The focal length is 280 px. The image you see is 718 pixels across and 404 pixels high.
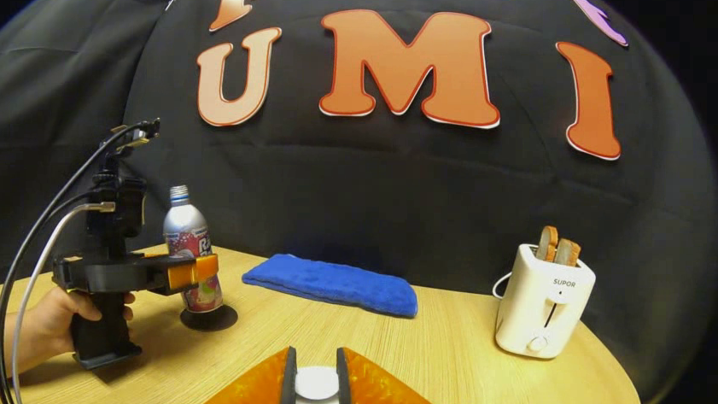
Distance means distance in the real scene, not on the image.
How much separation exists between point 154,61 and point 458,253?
1.18m

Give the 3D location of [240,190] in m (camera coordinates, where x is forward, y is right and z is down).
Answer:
(0.640, -0.297, -0.037)

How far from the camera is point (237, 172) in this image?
2.076 feet

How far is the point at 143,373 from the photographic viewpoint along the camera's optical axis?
180 mm

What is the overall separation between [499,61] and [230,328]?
0.73 metres

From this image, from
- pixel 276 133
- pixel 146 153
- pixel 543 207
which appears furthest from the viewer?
pixel 146 153

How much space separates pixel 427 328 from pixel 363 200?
0.31 metres

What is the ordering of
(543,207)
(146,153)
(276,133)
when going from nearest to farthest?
(543,207) → (276,133) → (146,153)

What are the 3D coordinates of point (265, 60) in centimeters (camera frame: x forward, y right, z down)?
(56.6, -20.9, -41.1)

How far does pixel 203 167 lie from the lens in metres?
0.66

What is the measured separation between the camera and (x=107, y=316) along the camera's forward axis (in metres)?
0.15

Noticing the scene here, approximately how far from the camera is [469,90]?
17.91 inches

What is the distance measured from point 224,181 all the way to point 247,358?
0.52m

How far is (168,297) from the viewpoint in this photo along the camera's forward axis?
385 mm

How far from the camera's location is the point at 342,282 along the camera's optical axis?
527mm

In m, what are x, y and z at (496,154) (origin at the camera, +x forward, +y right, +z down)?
(0.468, 0.265, -0.109)

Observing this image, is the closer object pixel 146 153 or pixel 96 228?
pixel 96 228

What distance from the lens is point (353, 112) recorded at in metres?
0.53

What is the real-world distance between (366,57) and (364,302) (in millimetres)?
555

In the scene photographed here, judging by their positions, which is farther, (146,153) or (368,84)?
(146,153)

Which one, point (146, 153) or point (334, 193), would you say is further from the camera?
point (146, 153)

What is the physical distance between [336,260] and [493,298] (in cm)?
38.3

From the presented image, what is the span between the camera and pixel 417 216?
543 millimetres
